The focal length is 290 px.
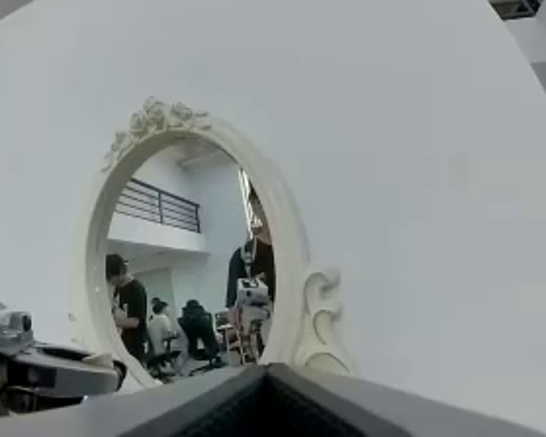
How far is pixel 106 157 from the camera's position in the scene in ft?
2.10

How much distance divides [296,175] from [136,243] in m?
0.43

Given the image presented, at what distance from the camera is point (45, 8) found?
106.7 centimetres

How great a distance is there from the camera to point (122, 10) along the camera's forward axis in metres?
0.83

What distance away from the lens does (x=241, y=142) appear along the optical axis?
1.807ft

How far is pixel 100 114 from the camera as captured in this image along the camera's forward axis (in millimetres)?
731

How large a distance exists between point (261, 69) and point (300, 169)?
0.26m

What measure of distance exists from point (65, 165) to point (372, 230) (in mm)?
820

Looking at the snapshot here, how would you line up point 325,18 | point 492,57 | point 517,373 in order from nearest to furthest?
point 517,373 < point 492,57 < point 325,18

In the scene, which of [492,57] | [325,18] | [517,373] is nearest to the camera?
[517,373]

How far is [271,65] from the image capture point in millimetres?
603

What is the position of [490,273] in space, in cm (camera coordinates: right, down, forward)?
(35.7, 9.0, 42.1)

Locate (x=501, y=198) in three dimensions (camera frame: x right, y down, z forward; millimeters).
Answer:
(393, -33, 436)

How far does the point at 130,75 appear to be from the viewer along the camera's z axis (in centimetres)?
72.9

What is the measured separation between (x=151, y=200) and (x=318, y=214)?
1.351 ft

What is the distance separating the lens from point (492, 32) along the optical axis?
487 millimetres

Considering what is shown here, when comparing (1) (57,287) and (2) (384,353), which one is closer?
(2) (384,353)

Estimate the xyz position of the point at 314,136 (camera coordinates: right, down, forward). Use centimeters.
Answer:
(7.8, -15.5, 54.4)

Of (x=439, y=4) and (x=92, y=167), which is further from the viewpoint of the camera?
(x=92, y=167)

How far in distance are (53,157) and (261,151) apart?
2.218 ft

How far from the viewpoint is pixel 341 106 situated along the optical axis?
541 mm

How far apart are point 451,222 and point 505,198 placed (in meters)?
0.11
